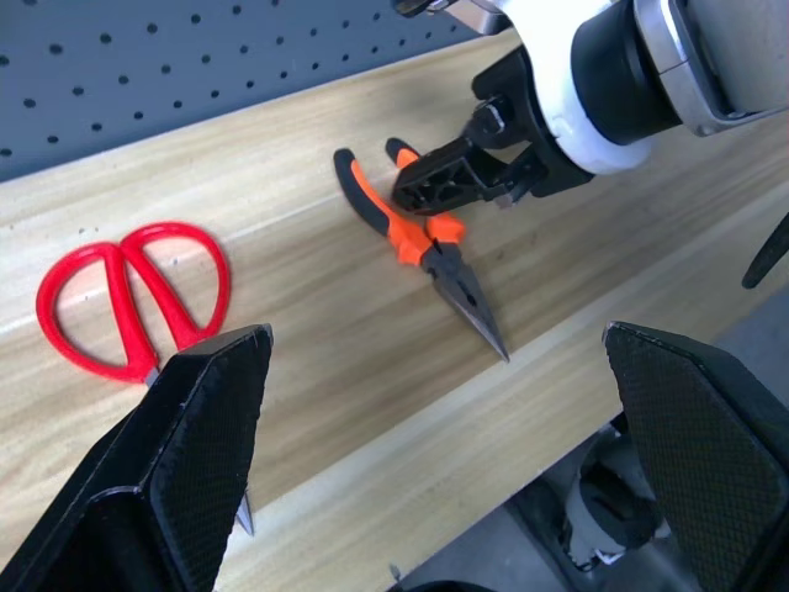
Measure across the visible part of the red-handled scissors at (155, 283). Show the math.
True size ≈ 9.3 cm
Opposite edges: (63, 355), (212, 239)
Size in pixels = √((212 − 63)² + (355 − 239)²) = 189 px
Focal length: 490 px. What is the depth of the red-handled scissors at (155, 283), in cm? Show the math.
Depth = focal length × true size / size in pixels = 490 × 9.3 / 189 = 24.1 cm
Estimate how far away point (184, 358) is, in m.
0.079
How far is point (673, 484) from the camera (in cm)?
7.9
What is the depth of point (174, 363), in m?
0.078
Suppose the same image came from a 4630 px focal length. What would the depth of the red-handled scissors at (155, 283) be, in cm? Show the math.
Depth = focal length × true size / size in pixels = 4630 × 9.3 / 189 = 227.8 cm
